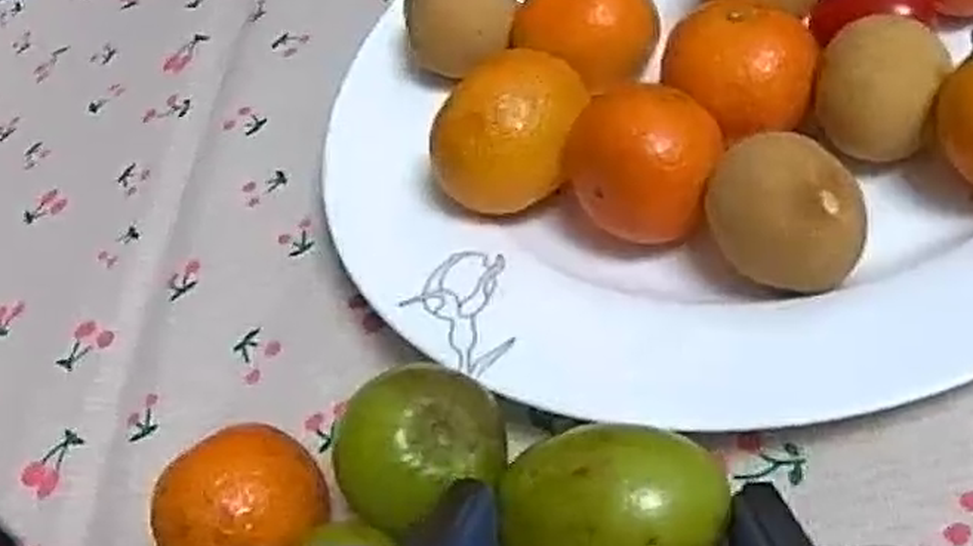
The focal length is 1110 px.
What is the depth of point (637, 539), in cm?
14.3
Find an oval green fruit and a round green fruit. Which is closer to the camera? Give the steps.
Oval green fruit: pixel (616, 514), depth ≈ 14.2 cm
Round green fruit: pixel (419, 447), depth ≈ 16.6 cm
Comparison: 14.2 < 16.6
Answer: oval green fruit
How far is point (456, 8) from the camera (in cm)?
24.5
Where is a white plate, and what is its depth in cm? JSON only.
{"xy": [920, 358], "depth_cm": 17.0}
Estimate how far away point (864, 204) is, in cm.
18.6
